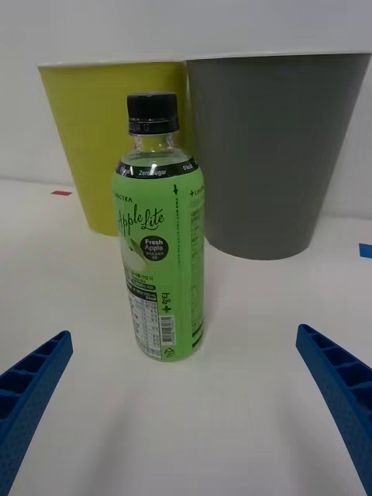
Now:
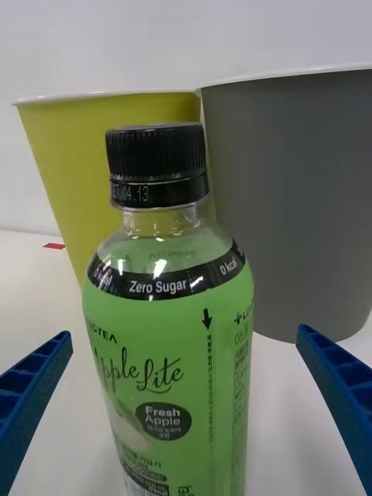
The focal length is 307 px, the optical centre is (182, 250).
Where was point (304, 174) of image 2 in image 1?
[256, 128]
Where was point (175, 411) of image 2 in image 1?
[160, 241]
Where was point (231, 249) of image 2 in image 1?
[190, 159]
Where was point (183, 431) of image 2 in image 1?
[164, 254]
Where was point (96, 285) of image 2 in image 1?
[120, 174]
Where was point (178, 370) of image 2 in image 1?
[161, 215]
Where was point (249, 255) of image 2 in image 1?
[219, 190]
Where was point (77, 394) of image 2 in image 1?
[93, 287]
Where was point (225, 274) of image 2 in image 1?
[185, 170]
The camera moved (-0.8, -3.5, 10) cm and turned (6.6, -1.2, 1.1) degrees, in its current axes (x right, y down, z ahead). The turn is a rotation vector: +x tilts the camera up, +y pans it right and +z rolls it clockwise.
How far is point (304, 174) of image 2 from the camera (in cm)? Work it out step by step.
Same point in image 1: (256, 128)
Lens distortion: small
Corrected for the turn = (256, 128) rotated by (-6.6, 1.2, -1.1) degrees = (258, 165)
Disparity in x = 258 - 304 = -46 px
Pixels from centre = 258 - 182 = 76 px
Depth = (focal length × move right - pixels from centre × move ahead) / disparity = (307 × (-0.8) - 76 × 10) / (-46) = (-245.6 - 760) / (-46) = -1005.6 / (-46) = 21.9 cm
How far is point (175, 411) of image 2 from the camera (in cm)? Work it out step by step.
Same point in image 1: (160, 241)
Lens distortion: small
Corrected for the turn = (160, 241) rotated by (-6.6, 1.2, -1.1) degrees = (167, 277)
Disparity in y = 277 - 411 = -134 px
Pixels from centre = 277 - 250 = 27 px
Depth = (focal length × move down - pixels from centre × move ahead) / disparity = (307 × (-3.5) - 27 × 10) / (-134) = (-1074.5 - 270) / (-134) = -1344.5 / (-134) = 10.0 cm
